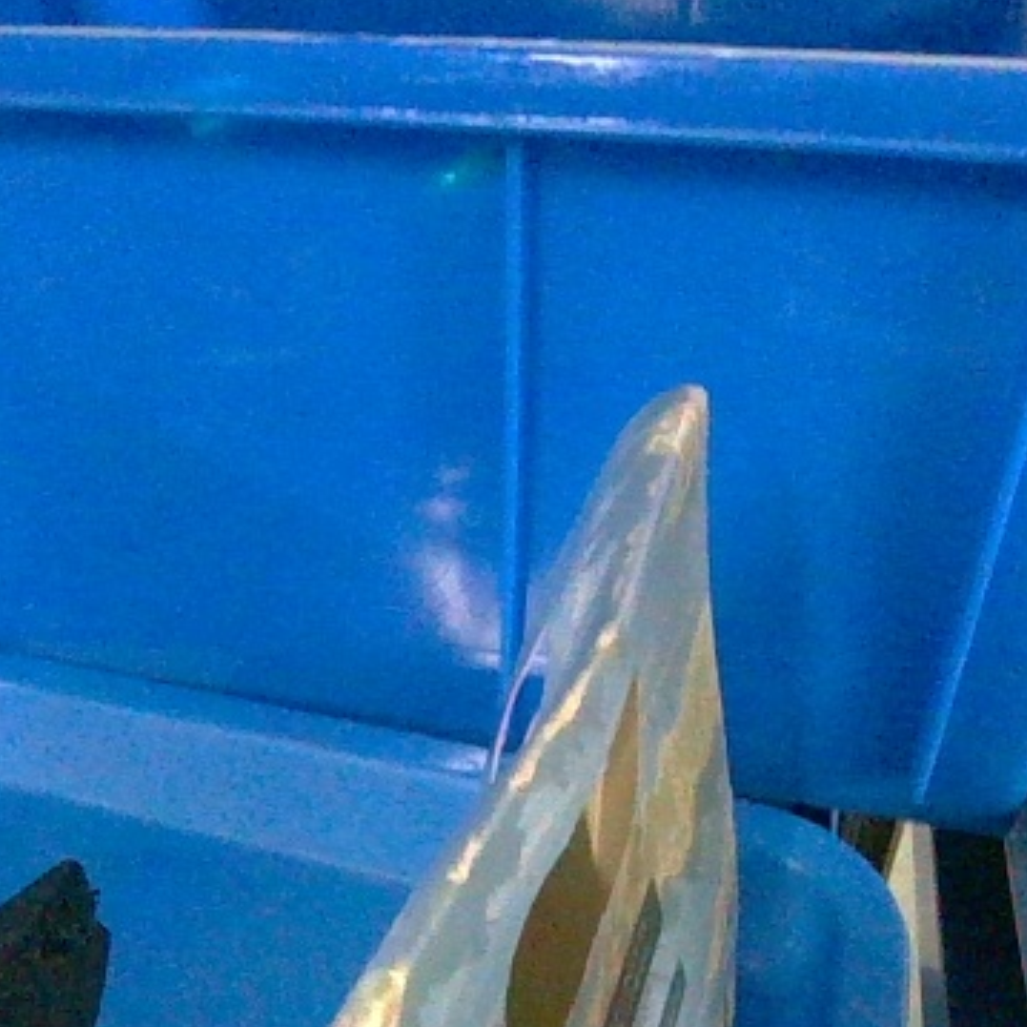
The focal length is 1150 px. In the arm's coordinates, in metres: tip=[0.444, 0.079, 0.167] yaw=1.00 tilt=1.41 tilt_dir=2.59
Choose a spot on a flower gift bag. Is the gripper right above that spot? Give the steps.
Flower gift bag: pixel (579, 996)
Going straight down, the gripper lands at: (577, 908)
Gap right in the image ~ 0.000 m
Gap up in the image ~ -0.002 m
Image right, in the arm's axes = (cos(yaw), sin(yaw)) = (cos(1.00), sin(1.00)) = (0.540, 0.841)
Image up, in the arm's axes = (-sin(yaw), cos(yaw)) = (-0.841, 0.540)
Move = gap right * image right + gap up * image up = 0.000 * (0.540, 0.841) + (-0.002) * (-0.841, 0.540) = (0.002, -0.001) m
New position = tip + move = (0.444, 0.079) + (0.002, -0.001) = (0.446, 0.078) m
Length of the move = sqrt(0.002**2 + (-0.001)**2) = 0.002 m
Lined up (within 0.02 m)? 0.002 < 0.02, so yes
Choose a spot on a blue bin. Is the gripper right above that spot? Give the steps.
Blue bin: pixel (396, 364)
Going straight down, the gripper lands at: (577, 908)
Gap right in the image ~ -0.031 m
Gap up in the image ~ 0.159 m
Image right, in the arm's axes = (cos(yaw), sin(yaw)) = (cos(1.00), sin(1.00)) = (0.540, 0.841)
Image up, in the arm's axes = (-sin(yaw), cos(yaw)) = (-0.841, 0.540)
Move = gap right * image right + gap up * image up = -0.031 * (0.540, 0.841) + 0.159 * (-0.841, 0.540) = (-0.150, 0.060) m
New position = tip + move = (0.444, 0.079) + (-0.150, 0.060) = (0.294, 0.139) m
Length of the move = sqrt((-0.150)**2 + 0.060**2) = 0.162 m
Lined up (within 0.02 m)? 0.162 >= 0.02, so no
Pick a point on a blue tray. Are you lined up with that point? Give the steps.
Blue tray: pixel (110, 851)
Going straight down, the gripper lands at: (577, 908)
Gap right in the image ~ -0.117 m
Gap up in the image ~ 0.129 m
Image right, in the arm's axes = (cos(yaw), sin(yaw)) = (cos(1.00), sin(1.00)) = (0.540, 0.841)
Image up, in the arm's axes = (-sin(yaw), cos(yaw)) = (-0.841, 0.540)
Move = gap right * image right + gap up * image up = -0.117 * (0.540, 0.841) + 0.129 * (-0.841, 0.540) = (-0.172, -0.029) m
New position = tip + move = (0.444, 0.079) + (-0.172, -0.029) = (0.272, 0.050) m
Length of the move = sqrt((-0.172)**2 + (-0.029)**2) = 0.174 m
Lined up (within 0.02 m)? 0.174 >= 0.02, so no
